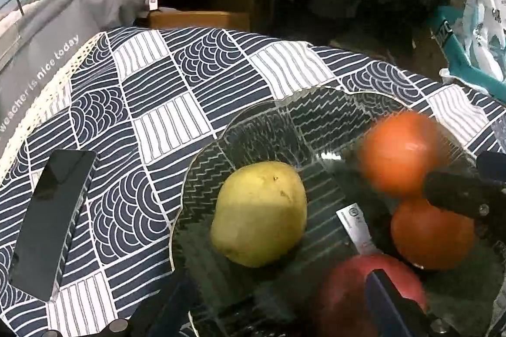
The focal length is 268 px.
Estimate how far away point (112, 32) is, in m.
0.289
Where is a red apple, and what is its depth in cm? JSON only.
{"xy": [350, 307], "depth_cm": 13.5}
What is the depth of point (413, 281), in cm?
13.7
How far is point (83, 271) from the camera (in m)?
0.181
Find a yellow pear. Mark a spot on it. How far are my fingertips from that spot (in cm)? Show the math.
Where the fingertips would meet: at (277, 269), depth ~ 13.1 cm
Yellow pear: at (259, 213), depth ~ 15.7 cm
Forward = object depth - fingertip depth = 15.7 - 13.1 = 2.6 cm
Right of the fingertips ~ -1.1 cm
Down from the fingertips ~ -2.7 cm
Straight-line distance = sqrt(forward**2 + right**2 + down**2) = sqrt(2.6**2 + (-1.1)**2 + (-2.7)**2) = 3.9 cm
